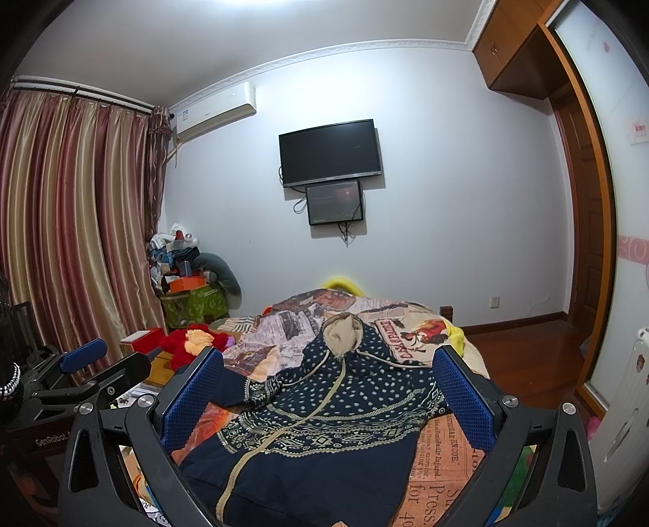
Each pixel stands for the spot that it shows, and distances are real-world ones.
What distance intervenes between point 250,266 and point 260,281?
15.0cm

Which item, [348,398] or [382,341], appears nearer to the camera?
[348,398]

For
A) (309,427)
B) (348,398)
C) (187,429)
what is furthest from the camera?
(348,398)

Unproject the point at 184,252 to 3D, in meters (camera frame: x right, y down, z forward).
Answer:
(-1.129, -0.170, 1.758)

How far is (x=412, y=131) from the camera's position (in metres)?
1.566

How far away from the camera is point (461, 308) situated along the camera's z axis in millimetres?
1756

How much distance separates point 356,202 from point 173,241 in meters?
1.520

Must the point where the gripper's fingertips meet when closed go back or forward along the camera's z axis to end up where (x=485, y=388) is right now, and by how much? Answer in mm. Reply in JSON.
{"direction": "back", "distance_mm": 51}

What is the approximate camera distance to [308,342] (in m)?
0.828

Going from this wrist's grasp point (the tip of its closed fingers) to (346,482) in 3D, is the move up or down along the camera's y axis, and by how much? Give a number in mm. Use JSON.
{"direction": "down", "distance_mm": 210}

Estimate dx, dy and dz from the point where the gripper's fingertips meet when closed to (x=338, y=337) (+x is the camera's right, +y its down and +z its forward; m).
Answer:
(0.037, 0.160, 0.628)

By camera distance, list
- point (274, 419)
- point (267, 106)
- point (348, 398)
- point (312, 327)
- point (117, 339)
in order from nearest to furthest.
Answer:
point (274, 419), point (348, 398), point (312, 327), point (117, 339), point (267, 106)

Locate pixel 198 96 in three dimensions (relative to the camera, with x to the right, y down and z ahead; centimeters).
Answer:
(-128.3, -178.1, 178.6)

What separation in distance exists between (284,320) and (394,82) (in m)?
1.910

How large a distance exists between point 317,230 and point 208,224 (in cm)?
101.2

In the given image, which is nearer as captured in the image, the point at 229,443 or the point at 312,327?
the point at 229,443

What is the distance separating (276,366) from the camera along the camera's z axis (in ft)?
2.434

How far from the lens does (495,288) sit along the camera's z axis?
5.464 feet

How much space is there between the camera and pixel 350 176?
1.674 m

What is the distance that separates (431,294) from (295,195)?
4.222ft

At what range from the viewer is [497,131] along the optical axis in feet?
4.610

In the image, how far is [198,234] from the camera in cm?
206.6

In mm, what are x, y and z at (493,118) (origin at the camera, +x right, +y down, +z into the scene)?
(1354, -1255, 1382)

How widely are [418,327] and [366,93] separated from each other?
176.4 centimetres

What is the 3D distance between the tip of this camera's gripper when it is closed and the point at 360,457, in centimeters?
24.5

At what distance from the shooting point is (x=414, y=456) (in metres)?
0.248

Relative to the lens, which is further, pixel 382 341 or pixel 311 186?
pixel 311 186
